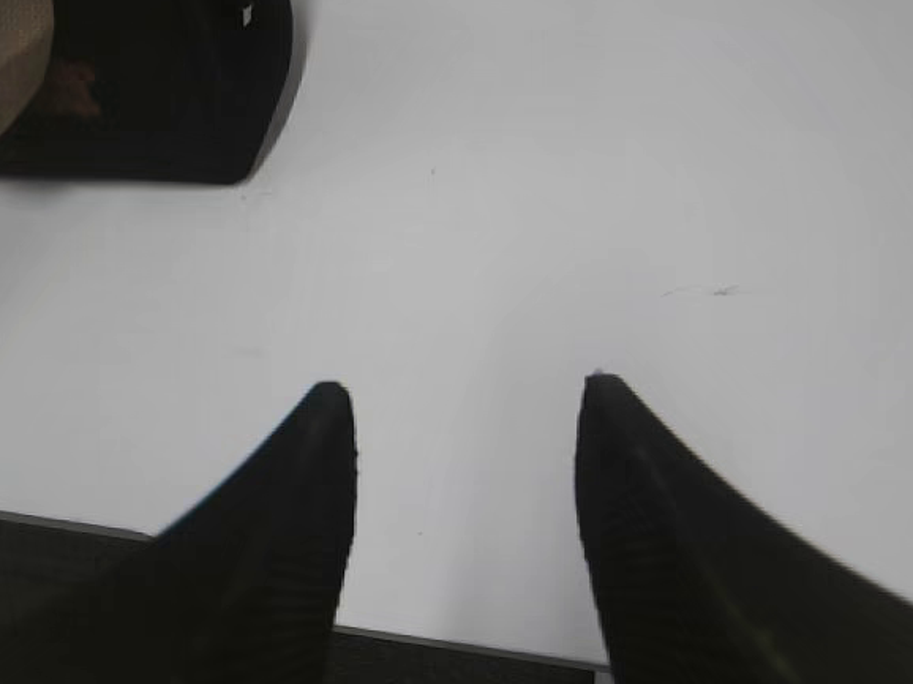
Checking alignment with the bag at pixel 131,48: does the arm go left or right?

left

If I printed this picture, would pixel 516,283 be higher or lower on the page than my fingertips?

higher

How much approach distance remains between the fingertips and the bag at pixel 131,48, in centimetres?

28.7 cm

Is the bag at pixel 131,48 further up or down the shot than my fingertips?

up

